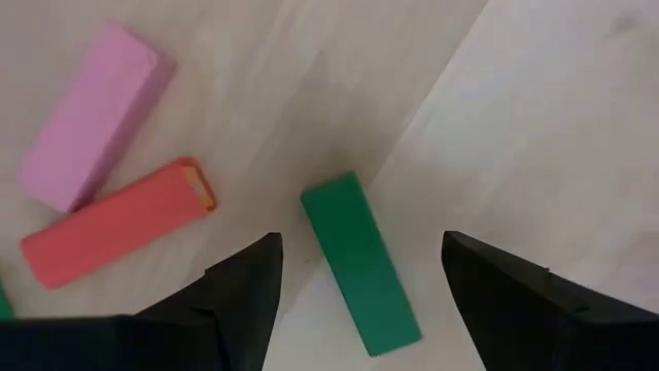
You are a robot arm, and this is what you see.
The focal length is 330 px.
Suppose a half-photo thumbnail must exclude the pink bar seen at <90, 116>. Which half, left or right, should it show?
Right
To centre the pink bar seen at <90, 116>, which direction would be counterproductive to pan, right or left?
Right
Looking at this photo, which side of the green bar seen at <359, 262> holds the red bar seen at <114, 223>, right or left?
Left
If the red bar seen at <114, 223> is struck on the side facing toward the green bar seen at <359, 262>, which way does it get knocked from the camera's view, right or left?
Left
